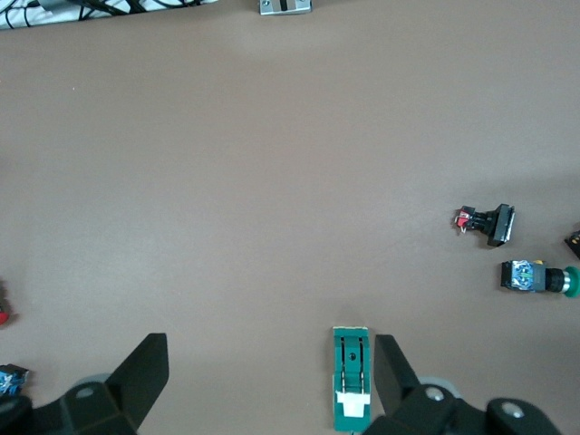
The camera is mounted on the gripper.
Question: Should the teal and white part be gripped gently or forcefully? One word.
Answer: Gently

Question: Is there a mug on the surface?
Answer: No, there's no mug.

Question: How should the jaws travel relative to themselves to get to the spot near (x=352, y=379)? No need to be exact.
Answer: right by 82 millimeters / down by 148 millimeters / forward by 241 millimeters

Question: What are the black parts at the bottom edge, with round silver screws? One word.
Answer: Gripper

